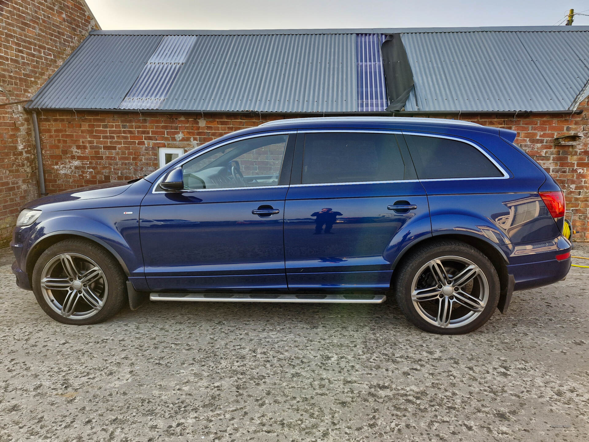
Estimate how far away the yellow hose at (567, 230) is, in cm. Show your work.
Opposite edges: (567, 220), (567, 238)
Actual span ≈ 17.0 cm
Span in the image = 238 - 220 = 18 px
Focal length ≈ 400 px
Depth = focal length * actual span / span in the image = 400 * 17.0 / 18 = 377.8 cm
